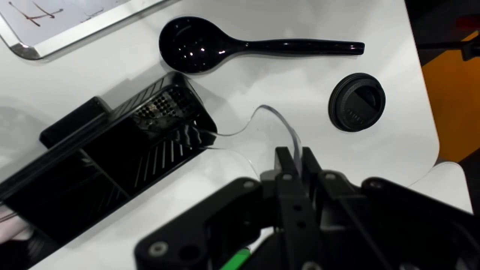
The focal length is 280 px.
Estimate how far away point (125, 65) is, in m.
0.298
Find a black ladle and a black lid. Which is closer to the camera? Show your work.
Black ladle: at (194, 46), depth ≈ 29.0 cm
Black lid: at (357, 103), depth ≈ 35.9 cm
Compare the depths: 29.0 < 35.9
Closer to the camera: black ladle
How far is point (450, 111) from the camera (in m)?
1.257
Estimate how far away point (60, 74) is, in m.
0.287
